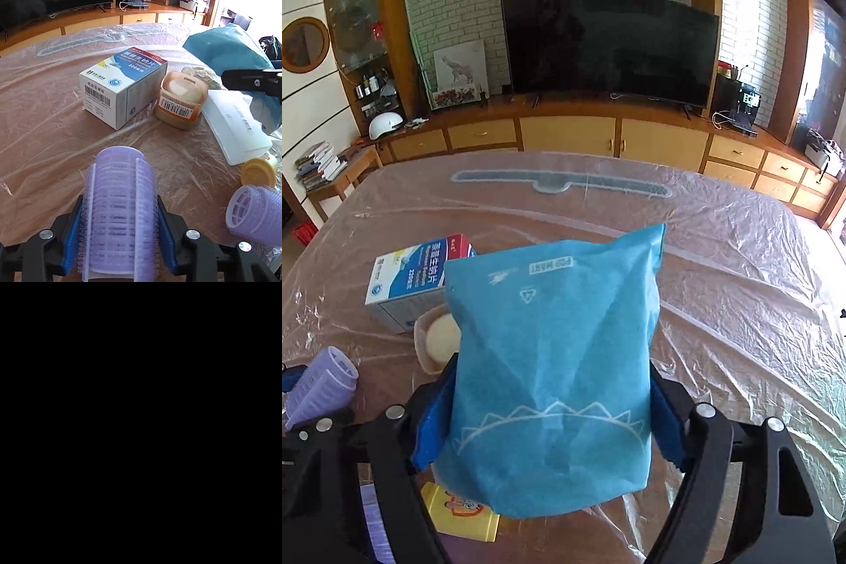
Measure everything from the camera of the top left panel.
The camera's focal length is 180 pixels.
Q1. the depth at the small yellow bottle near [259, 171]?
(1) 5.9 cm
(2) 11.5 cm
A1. (2)

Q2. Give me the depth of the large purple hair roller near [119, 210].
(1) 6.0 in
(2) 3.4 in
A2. (2)

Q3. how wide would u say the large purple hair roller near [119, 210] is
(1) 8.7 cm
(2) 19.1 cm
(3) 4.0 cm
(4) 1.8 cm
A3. (3)

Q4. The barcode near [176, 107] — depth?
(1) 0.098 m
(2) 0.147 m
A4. (2)

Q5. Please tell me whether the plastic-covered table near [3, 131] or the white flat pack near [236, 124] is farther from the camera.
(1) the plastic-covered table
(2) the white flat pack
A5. (1)

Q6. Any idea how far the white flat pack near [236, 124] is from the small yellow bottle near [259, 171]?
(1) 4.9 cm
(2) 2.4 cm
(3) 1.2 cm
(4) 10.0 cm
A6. (1)

